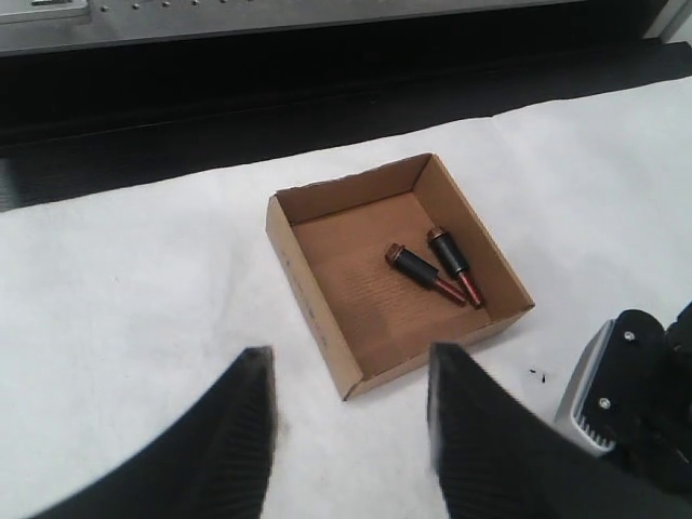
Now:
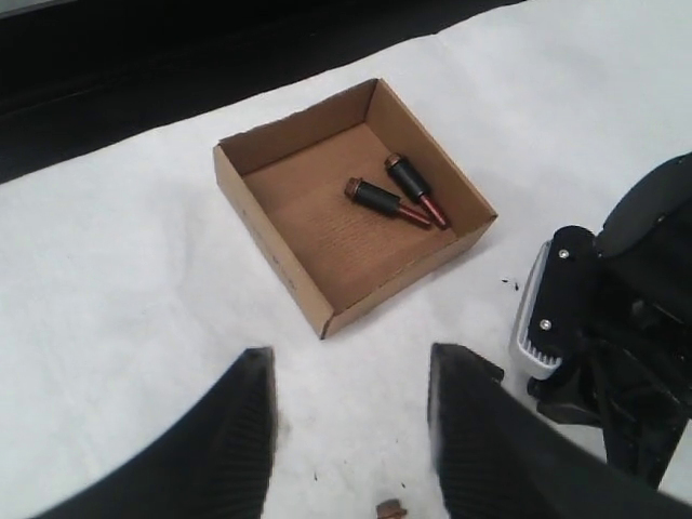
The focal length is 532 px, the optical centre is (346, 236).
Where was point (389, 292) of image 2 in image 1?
[417, 364]
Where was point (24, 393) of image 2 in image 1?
[51, 407]
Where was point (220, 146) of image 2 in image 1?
[275, 196]
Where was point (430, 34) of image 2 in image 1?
[485, 116]
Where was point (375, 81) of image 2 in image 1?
[429, 156]
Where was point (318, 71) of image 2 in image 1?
[376, 137]
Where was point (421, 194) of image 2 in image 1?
[459, 270]
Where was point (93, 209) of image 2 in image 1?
[147, 237]
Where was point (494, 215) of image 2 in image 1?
[531, 305]
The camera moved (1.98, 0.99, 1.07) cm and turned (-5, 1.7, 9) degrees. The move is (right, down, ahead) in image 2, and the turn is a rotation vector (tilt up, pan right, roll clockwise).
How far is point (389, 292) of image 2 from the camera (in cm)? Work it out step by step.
Match in image 1: (417, 364)
Lens distortion: small
Corrected for the turn = (417, 364) rotated by (5, -1.7, -9) degrees = (415, 304)
Shift in x = 415 − 389 = 26 px
Pixels from centre = 415 − 346 = 69 px
Depth = (focal length × move right − pixels from centre × move ahead) / shift = (532 × 1.98 − 69 × 1.07) / 26 = (1053.36 − 73.83) / 26 = 979.53 / 26 = 37.7 cm
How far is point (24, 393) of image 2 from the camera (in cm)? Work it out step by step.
Match in image 1: (51, 407)
Lens distortion: small
Corrected for the turn = (51, 407) rotated by (5, -1.7, -9) degrees = (65, 404)
Shift in x = 65 − 24 = 41 px
Pixels from centre = 65 − 346 = -281 px
Depth = (focal length × move right − pixels from centre × move ahead) / shift = (532 × 1.98 − (-281) × 1.07) / 41 = (1053.36 − (-300.67)) / 41 = 1354.03 / 41 = 33.0 cm
